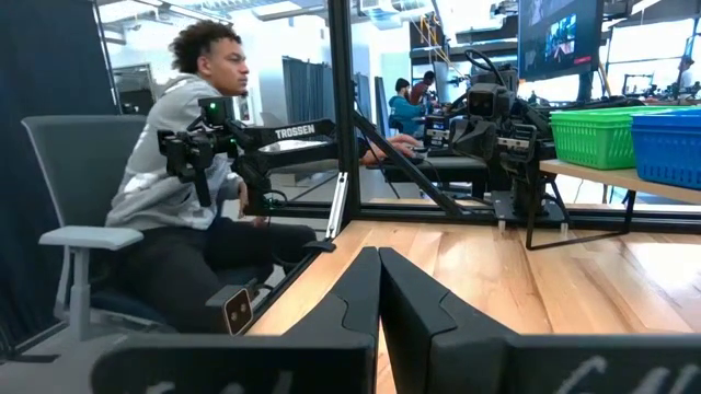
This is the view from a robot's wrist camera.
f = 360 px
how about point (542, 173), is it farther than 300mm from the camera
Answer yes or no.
yes
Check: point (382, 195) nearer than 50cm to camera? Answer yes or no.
no
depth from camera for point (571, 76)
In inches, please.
39.2in
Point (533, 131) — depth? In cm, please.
53.2cm
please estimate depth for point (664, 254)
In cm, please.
53.3cm
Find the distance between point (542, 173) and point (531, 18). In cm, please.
90.4cm
